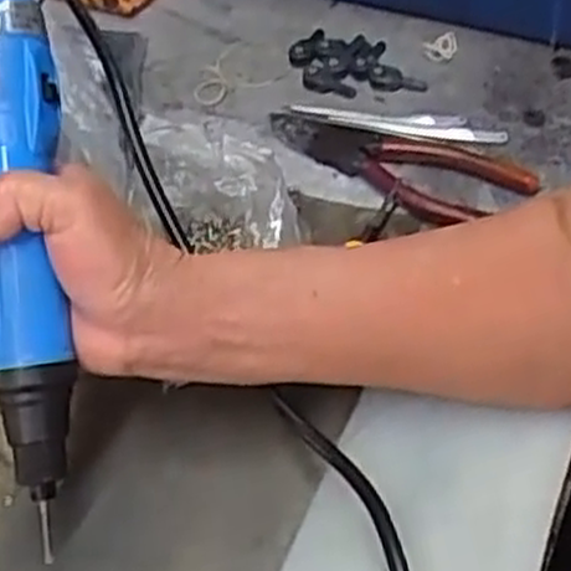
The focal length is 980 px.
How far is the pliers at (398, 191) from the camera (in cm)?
54.3
